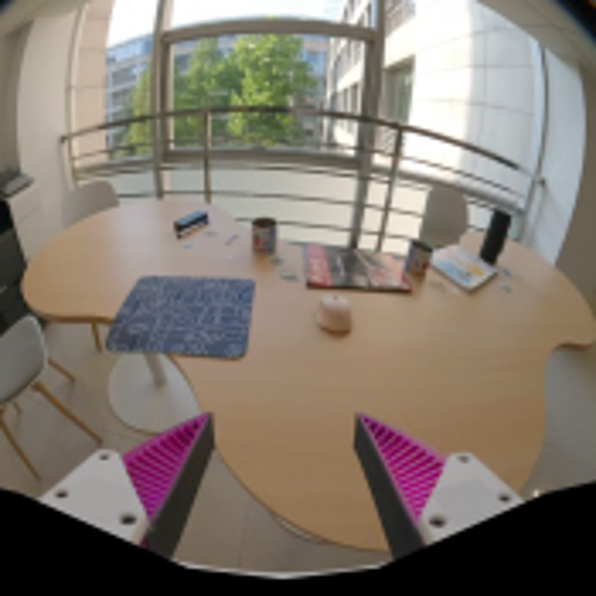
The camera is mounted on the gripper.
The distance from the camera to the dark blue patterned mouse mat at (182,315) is 591mm.
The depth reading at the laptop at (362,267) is 803mm.
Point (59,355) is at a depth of 1313mm.
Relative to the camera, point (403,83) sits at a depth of 1574mm.
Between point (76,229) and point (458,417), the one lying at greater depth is point (76,229).
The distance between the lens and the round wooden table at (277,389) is 470mm.
